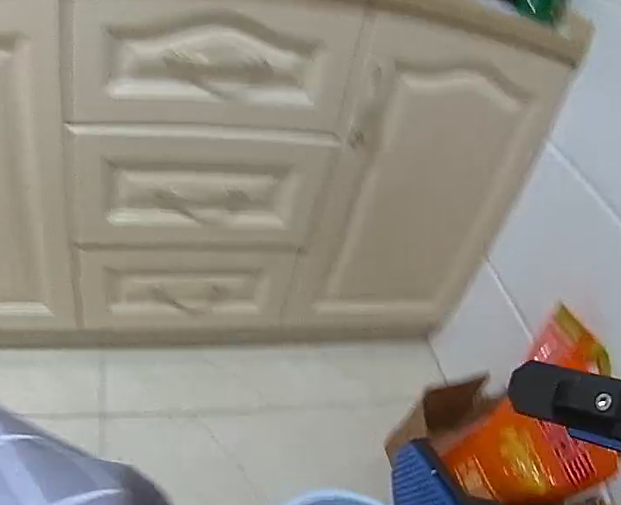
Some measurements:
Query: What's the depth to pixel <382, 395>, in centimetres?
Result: Approximately 114.0 centimetres.
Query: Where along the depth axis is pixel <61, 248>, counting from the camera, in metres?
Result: Roughly 0.809 metres.
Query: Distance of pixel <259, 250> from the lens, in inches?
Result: Approximately 36.7 inches.
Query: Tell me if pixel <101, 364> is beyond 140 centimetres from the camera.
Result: no
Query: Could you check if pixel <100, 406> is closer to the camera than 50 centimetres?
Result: no
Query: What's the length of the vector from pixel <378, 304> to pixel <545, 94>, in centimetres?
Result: Just about 54.5 centimetres.
